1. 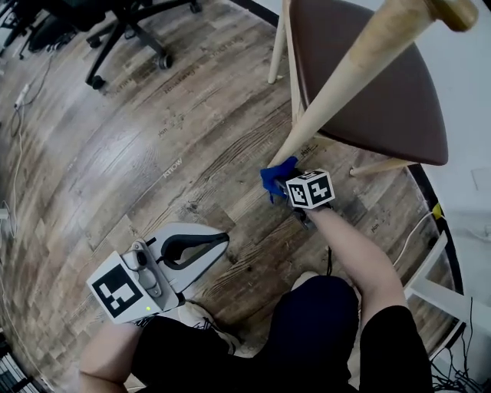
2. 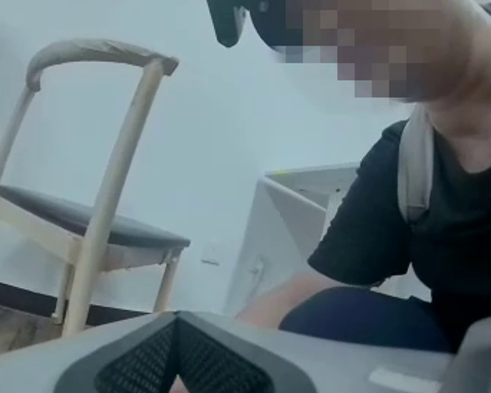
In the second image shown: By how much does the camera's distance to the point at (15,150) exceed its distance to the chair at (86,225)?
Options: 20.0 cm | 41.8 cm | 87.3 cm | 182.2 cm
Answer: 20.0 cm
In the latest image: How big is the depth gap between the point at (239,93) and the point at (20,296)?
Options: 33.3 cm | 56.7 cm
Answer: 56.7 cm
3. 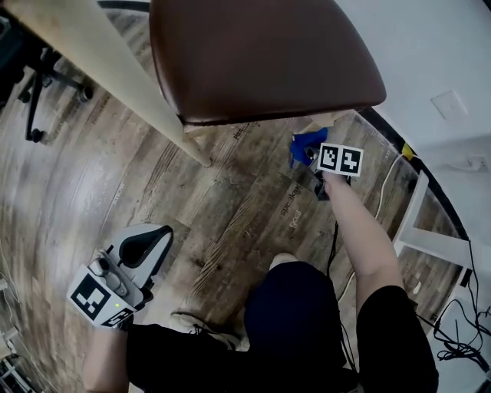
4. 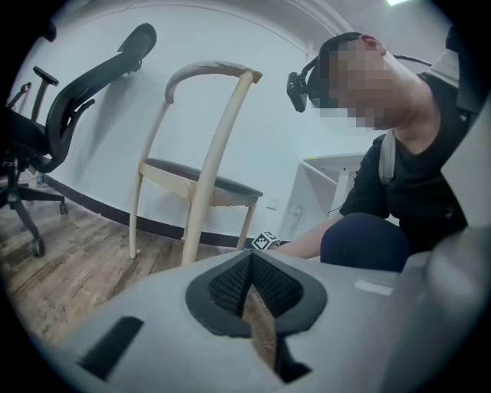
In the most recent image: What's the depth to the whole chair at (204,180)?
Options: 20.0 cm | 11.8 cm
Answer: 20.0 cm
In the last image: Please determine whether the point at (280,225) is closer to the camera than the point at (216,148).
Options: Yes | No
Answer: No
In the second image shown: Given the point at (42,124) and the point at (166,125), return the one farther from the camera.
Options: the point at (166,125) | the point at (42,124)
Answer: the point at (166,125)
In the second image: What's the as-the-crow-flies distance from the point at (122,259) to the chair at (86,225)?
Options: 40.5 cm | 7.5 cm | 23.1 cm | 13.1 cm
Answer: 7.5 cm
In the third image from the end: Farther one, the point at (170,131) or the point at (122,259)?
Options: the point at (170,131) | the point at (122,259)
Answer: the point at (170,131)
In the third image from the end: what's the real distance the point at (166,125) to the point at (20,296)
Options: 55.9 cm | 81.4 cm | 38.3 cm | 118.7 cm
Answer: 81.4 cm
